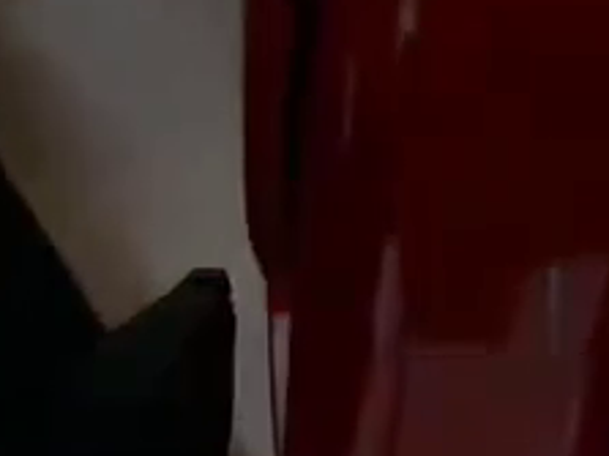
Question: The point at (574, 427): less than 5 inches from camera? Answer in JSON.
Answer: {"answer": true}

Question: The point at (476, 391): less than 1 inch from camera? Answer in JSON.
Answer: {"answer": false}

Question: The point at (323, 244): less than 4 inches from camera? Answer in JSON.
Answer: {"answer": true}

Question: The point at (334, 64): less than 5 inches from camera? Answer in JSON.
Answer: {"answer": true}

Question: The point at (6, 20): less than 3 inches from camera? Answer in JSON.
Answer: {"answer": false}

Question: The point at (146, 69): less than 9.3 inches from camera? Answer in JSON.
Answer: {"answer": true}

